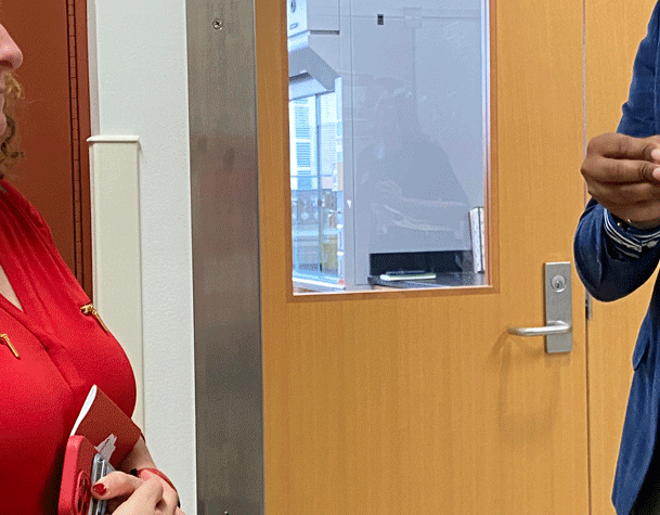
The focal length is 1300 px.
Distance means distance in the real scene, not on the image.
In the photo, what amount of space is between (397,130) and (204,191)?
1042 millimetres

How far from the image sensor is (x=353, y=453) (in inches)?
117

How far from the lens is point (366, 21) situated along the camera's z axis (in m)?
2.96

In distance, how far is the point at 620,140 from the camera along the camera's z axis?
1.48 m

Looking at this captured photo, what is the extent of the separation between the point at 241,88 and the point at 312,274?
97 cm

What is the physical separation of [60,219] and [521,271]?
4.58 feet

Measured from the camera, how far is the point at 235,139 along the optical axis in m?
2.04

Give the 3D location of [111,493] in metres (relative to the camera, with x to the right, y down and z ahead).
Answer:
(-0.23, 0.25, 1.39)

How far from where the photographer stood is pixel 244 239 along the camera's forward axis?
6.74ft

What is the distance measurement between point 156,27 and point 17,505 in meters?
0.90

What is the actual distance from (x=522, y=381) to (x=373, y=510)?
47cm

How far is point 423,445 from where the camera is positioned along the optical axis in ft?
9.88

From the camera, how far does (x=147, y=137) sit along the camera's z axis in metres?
1.99

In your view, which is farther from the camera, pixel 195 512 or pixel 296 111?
pixel 296 111

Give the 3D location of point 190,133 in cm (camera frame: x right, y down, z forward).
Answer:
(-22, -19, 202)

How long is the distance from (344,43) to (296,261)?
1.66 ft

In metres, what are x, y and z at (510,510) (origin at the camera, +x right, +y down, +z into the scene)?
(0.43, 0.60, 3.08)

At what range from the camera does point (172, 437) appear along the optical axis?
202 cm

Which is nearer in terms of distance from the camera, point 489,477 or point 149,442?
point 149,442

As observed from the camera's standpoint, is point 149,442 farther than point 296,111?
No

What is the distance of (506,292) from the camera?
3.08 metres
